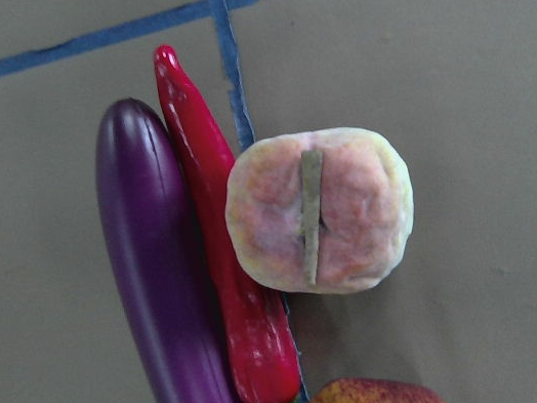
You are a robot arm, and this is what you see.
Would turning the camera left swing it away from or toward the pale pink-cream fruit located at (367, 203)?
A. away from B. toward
A. away from
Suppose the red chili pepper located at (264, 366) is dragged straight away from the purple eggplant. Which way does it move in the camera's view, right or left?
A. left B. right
B. right
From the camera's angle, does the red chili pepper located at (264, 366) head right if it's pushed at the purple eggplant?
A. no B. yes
A. no
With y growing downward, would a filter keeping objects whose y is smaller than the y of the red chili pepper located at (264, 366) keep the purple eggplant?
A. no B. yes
B. yes
